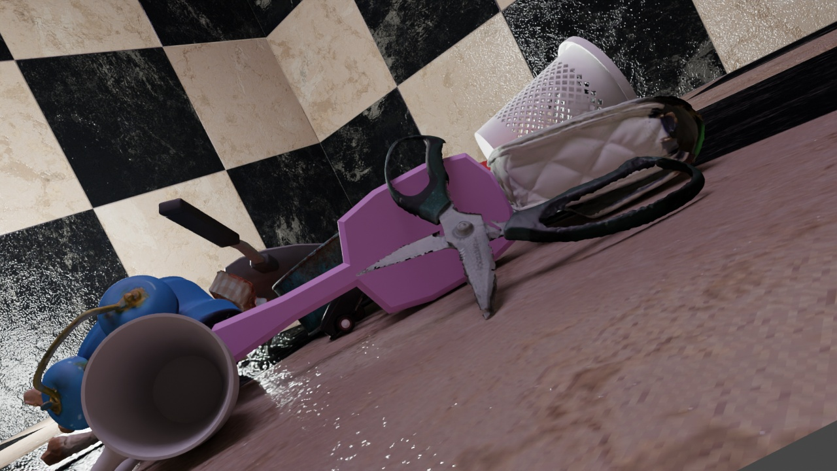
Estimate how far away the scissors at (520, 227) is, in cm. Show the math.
Opposite edges: (385, 157), (704, 185)
Actual size across the line of sight ≈ 19.7 cm
Size in pixels = √((704 - 385)² + (185 - 157)²) = 320 px
Focal length ≈ 600 px
Depth = focal length × actual size / size in pixels = 600 × 19.7 / 320 = 36.9 cm
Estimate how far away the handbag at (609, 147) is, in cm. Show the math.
Opposite edges: (505, 195), (702, 120)
Actual size across the line of sight ≈ 17.5 cm
Size in pixels = √((702 - 505)² + (195 - 120)²) = 211 px
Depth = focal length × actual size / size in pixels = 600 × 17.5 / 211 = 49.8 cm
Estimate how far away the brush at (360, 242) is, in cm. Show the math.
Opposite edges: (229, 351), (499, 188)
Actual size across the line of sight ≈ 22.9 cm
Size in pixels = √((499 - 229)² + (351 - 188)²) = 315 px
Depth = focal length × actual size / size in pixels = 600 × 22.9 / 315 = 43.6 cm
